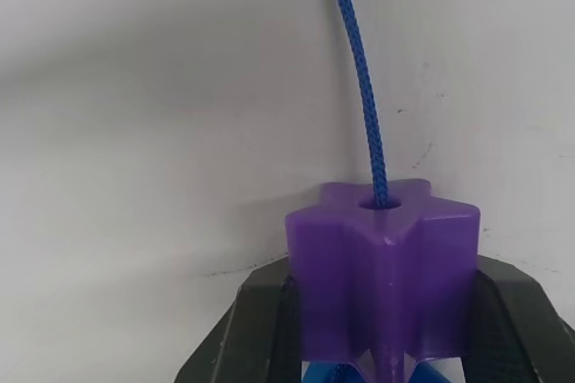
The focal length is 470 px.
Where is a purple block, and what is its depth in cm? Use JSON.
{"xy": [384, 278], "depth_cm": 7.5}
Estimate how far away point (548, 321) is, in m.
0.068
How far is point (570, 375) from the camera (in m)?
0.062
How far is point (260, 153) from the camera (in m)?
0.097
